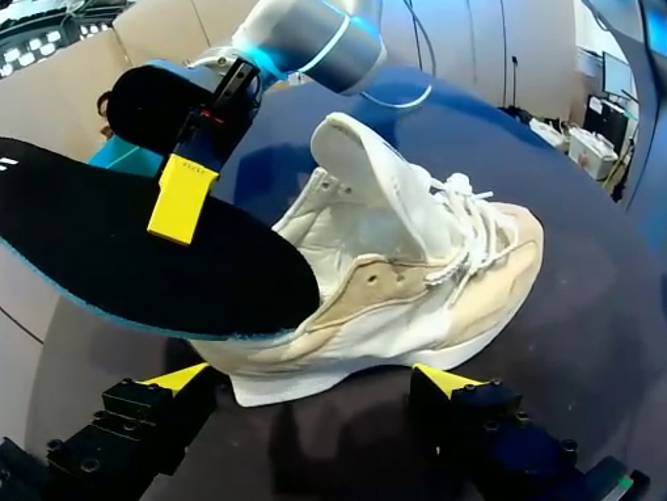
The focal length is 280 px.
### Point (472, 224) farther than point (232, 339) by, in inches? Round it.
2

### depth of point (345, 483)
In inches, please. Round it.
5

### Any idea how far point (410, 453) is from point (232, 339), in inches? Round it.
6

### Determine the distance from point (472, 224) to point (345, 483). In inches, please. Round it.
7

### how far is point (328, 391) from point (188, 60) in real life
In inches, please. Round it.
103

